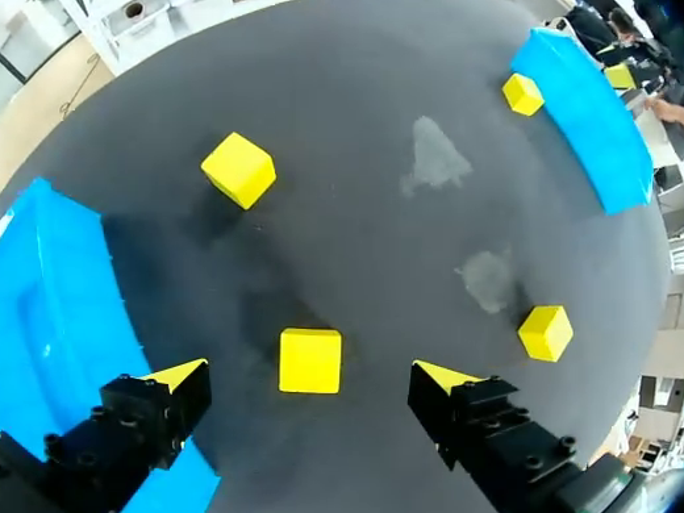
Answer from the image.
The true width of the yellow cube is 0.030 meters.
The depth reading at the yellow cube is 0.130 meters.
